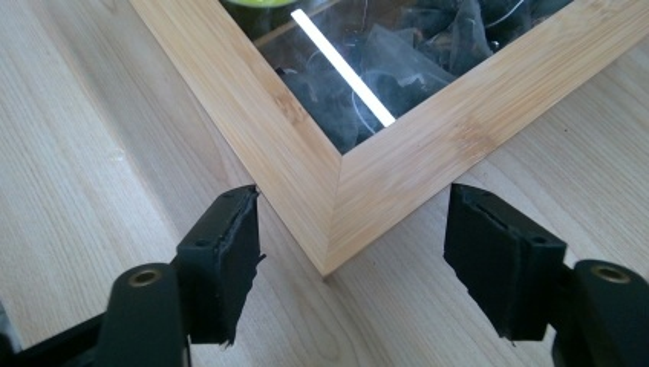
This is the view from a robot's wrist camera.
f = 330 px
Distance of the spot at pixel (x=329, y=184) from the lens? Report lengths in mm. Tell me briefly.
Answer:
The camera is 90mm from the spot at pixel (x=329, y=184).
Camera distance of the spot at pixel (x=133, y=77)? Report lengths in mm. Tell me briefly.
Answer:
Around 199mm.
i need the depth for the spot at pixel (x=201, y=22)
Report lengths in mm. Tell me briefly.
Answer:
It's roughly 109mm from the lens.
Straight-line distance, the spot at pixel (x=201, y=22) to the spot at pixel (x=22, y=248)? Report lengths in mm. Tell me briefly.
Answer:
Around 155mm, point to point.
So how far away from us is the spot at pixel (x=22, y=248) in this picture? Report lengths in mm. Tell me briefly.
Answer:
About 169mm from the camera.
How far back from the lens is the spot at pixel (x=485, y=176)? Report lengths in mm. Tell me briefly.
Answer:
Somewhere near 183mm.
